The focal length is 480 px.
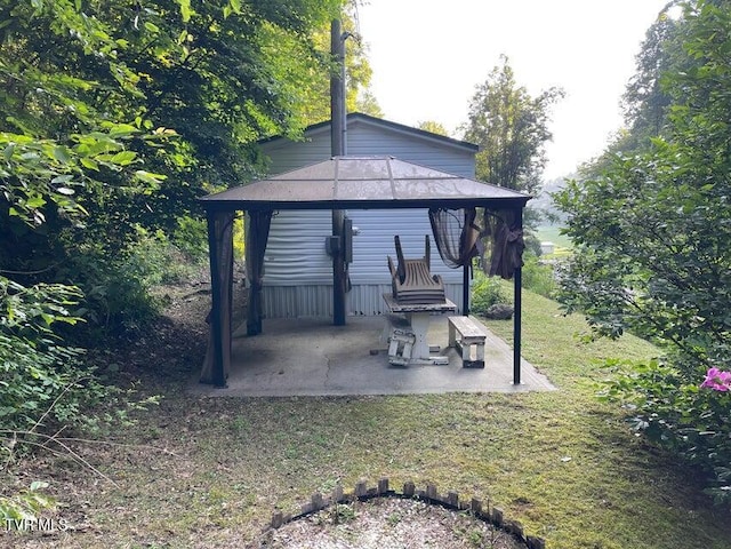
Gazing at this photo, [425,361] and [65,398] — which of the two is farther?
[425,361]

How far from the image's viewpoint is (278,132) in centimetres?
729

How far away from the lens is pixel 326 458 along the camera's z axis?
3.98 m

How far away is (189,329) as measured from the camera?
309 inches

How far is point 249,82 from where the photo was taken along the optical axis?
5938 millimetres

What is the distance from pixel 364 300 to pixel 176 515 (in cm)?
636

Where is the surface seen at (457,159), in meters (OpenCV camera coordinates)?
(1.71, -2.13, 8.94)

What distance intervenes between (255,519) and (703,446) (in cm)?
307

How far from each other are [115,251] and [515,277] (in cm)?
488

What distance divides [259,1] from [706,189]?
5.33m

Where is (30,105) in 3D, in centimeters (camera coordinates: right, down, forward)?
(-262, -132, 376)

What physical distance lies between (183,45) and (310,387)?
419cm

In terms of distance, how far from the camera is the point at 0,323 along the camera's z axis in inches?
95.5

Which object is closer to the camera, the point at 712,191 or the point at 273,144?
the point at 712,191

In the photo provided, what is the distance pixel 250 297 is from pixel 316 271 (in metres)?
1.64

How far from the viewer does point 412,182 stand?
5.93m

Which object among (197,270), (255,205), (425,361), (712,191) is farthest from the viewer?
(197,270)

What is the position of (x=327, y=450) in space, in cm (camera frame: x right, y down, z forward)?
(-33, 150, 411)

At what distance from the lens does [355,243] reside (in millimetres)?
9086

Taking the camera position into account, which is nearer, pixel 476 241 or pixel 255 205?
pixel 255 205

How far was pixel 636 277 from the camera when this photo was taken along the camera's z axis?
4.02 m

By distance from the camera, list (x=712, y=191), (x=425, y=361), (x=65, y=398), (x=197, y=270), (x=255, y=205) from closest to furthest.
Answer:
(x=712, y=191), (x=65, y=398), (x=255, y=205), (x=425, y=361), (x=197, y=270)

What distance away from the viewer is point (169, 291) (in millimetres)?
11062
